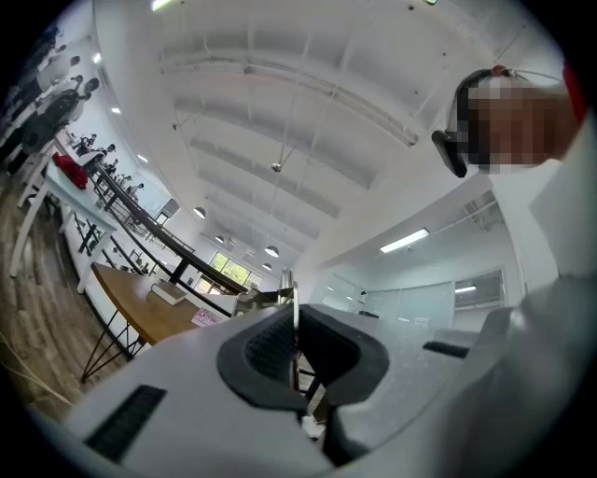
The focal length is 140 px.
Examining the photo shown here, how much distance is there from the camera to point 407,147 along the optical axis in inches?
62.84

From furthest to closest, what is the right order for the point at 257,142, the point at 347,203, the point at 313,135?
the point at 347,203 > the point at 257,142 > the point at 313,135

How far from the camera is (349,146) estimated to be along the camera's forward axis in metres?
2.220

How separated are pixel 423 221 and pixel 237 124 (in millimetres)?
3706

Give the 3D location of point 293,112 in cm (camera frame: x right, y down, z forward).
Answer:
(-8.9, -225.4, 204.1)

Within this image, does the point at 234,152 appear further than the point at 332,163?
Yes

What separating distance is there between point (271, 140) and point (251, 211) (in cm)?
329.5

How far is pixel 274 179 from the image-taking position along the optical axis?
377.3 centimetres

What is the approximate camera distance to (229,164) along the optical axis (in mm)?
3854

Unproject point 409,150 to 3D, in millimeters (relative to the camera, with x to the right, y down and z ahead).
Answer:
(1720, -1354, 1649)

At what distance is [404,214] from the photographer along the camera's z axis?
4.394ft

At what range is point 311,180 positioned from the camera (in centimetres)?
335.2

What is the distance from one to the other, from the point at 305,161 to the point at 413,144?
6.867 ft

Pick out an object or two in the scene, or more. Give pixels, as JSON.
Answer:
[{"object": "panel", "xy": [295, 297]}]

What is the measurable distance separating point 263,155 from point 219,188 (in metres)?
2.569

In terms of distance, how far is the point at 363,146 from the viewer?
210.2cm

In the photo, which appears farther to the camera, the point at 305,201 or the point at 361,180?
the point at 305,201

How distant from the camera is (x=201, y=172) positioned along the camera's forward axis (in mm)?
4494
